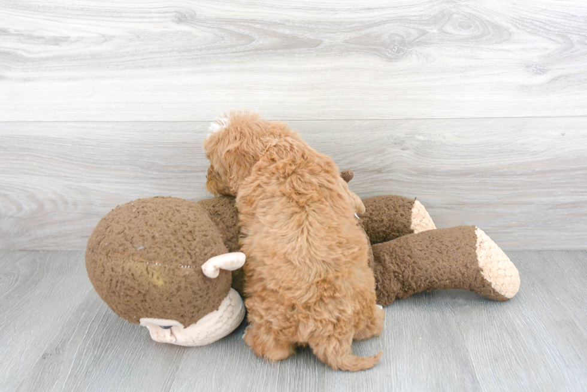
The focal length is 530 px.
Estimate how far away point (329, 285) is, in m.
0.590
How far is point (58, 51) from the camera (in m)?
0.786
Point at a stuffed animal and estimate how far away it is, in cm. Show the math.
Location: (202, 252)
Endpoints: (88, 267), (505, 255)
Apparent span = √((505 - 88)² + (267 - 255)²) = 417 px
Real span ≈ 50.0 cm
Distance = focal length · real span / apparent span = 530 · 50.0 / 417 = 63.5 cm
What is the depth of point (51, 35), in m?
0.781
